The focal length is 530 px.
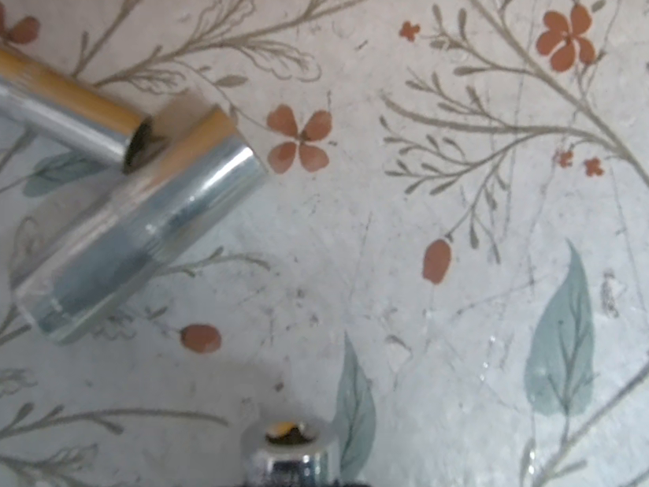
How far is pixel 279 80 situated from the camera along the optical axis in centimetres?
10.3

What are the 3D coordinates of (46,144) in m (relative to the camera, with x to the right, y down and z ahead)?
(-0.055, -0.018, 0.101)

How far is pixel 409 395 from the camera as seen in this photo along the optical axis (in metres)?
0.106

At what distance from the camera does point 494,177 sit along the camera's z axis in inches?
4.14

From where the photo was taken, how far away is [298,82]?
0.339 ft

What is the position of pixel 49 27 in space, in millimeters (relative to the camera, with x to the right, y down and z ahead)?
(-55, -40, 101)

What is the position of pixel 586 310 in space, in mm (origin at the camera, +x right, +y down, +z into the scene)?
(52, 12, 108)

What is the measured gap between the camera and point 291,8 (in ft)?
0.336

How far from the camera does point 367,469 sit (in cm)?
10.6

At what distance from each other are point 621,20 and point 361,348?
0.263 feet

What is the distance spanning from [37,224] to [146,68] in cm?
3.6

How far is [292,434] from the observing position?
94 millimetres

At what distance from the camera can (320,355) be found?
10.4 cm

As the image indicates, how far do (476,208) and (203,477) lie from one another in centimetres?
7.2

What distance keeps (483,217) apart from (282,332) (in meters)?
0.045

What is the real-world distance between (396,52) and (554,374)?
0.068m

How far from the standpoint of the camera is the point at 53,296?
0.093 m
